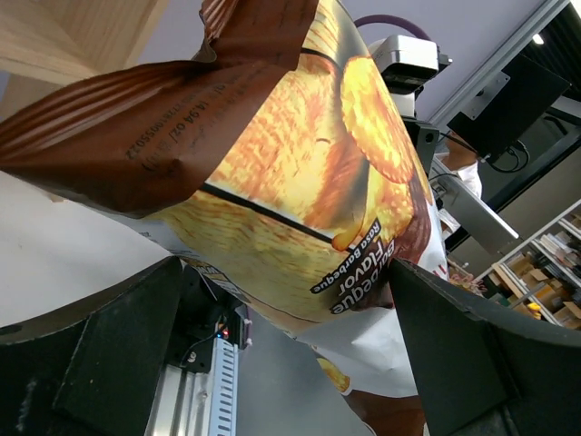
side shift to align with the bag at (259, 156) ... 0.7 centimeters to the left
